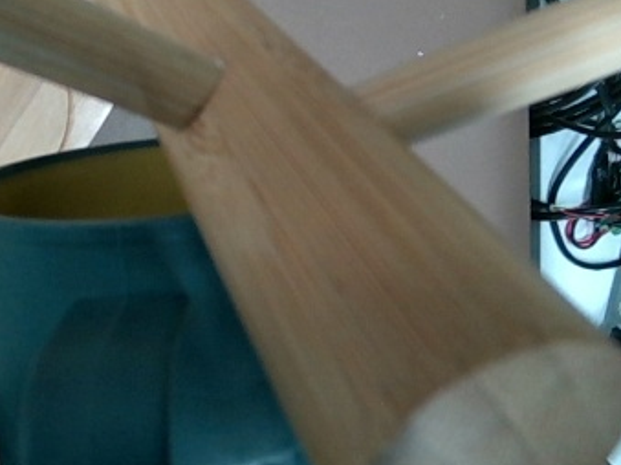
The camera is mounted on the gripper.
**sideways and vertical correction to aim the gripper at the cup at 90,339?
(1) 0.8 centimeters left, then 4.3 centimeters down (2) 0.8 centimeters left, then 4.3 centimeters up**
(2)

